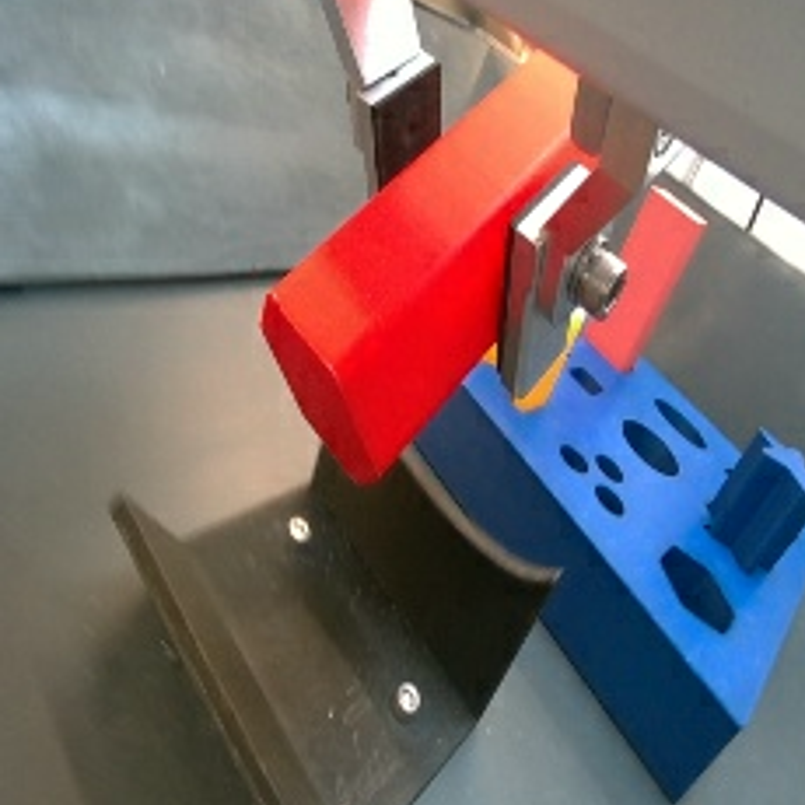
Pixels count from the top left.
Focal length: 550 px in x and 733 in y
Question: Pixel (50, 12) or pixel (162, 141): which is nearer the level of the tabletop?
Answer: It's pixel (162, 141).

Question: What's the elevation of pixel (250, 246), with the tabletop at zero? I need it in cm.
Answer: It's 1.5 cm up.

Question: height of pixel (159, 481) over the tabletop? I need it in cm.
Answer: Its height is 0.0 cm.

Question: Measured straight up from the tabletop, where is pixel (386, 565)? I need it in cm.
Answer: It's 1.6 cm up.

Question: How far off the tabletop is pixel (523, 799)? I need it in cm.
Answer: It's 0.0 cm up.

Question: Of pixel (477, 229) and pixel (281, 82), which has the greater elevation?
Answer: It's pixel (477, 229).

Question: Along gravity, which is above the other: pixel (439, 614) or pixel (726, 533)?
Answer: It's pixel (726, 533).

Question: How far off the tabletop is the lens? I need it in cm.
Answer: It's 19.6 cm up.

